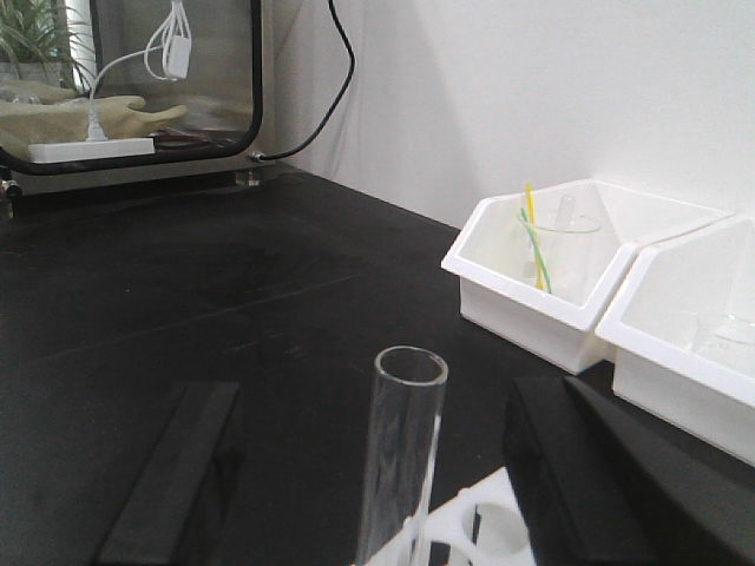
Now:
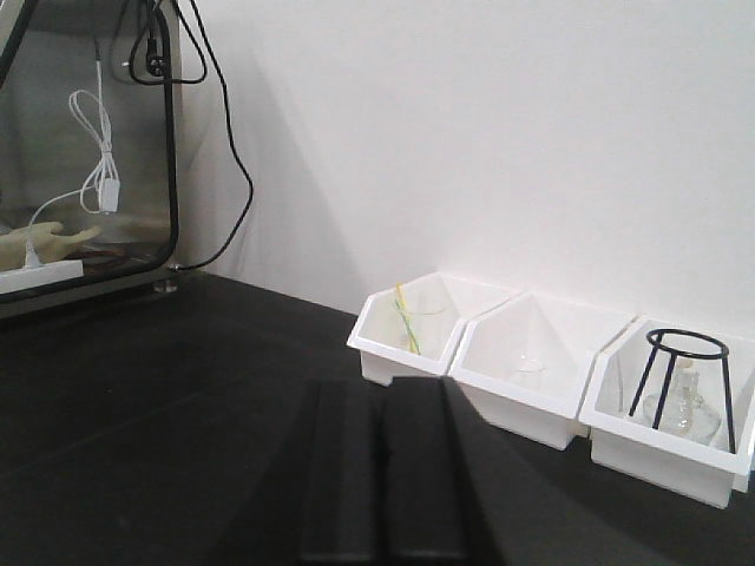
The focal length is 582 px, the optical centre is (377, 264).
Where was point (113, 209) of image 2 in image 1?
[183, 75]
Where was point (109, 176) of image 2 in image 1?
[179, 33]
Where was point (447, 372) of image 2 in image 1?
[596, 324]
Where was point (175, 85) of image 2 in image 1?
out of view
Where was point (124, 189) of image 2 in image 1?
[198, 52]
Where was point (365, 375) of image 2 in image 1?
[464, 313]
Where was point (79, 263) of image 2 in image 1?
[150, 142]
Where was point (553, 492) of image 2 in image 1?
on the gripper
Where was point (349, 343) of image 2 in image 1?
[445, 265]
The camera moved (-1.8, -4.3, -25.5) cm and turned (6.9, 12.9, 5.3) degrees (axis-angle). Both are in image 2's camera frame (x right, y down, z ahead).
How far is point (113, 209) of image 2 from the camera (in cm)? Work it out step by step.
Same point in image 1: (183, 75)
Lens distortion: small
Without the rotation = (183, 75) rotated by (-6.9, -12.9, -5.3) degrees = (16, 160)
Disparity in x = 16 - 113 = -97 px
Pixels from centre = 16 - 377 = -361 px
Depth = (focal length * move right - pixels from centre * move ahead) / disparity = (582 * (-1.8) - (-361) * (-25.5)) / (-97) = (-1047.6 - 9205.5) / (-97) = -10253.1 / (-97) = 105.7 cm
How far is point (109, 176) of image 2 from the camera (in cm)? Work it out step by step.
Same point in image 1: (179, 33)
Lens distortion: small
Without the rotation = (179, 33) rotated by (-6.9, -12.9, -5.3) degrees = (10, 116)
Disparity in x = 10 - 109 = -99 px
Pixels from centre = 10 - 377 = -367 px
Depth = (focal length * move right - pixels from centre * move ahead) / disparity = (582 * (-1.8) - (-367) * (-25.5)) / (-99) = (-1047.6 - 9358.5) / (-99) = -10406.1 / (-99) = 105.1 cm
